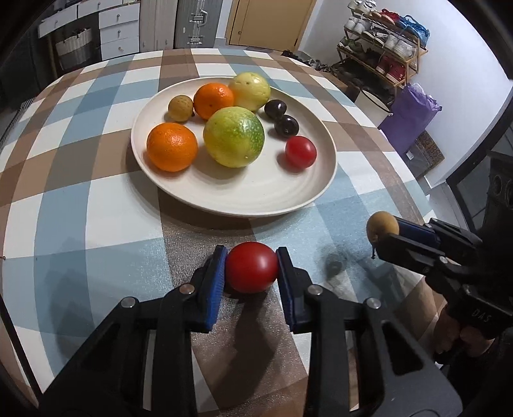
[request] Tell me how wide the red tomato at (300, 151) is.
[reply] 3.0 centimetres
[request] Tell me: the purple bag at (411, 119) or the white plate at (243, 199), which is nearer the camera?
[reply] The white plate
